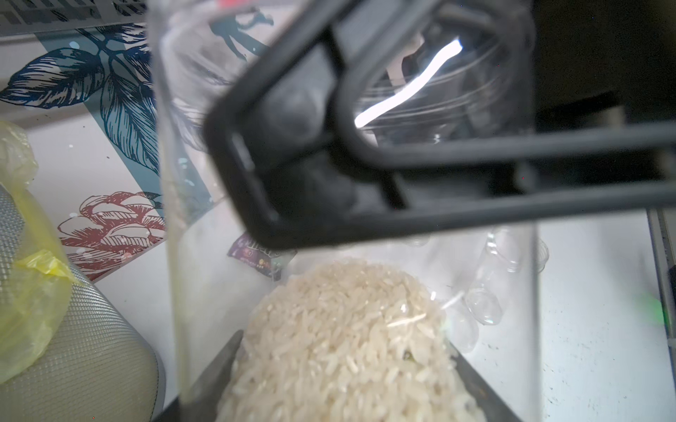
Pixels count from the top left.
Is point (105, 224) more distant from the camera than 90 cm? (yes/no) No
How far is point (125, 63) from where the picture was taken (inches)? 15.4 in
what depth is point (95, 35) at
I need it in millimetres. 356 mm
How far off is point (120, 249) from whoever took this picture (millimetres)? 464 mm
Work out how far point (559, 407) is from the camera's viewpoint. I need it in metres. 0.253 m
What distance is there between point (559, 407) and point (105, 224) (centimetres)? 70.9 cm
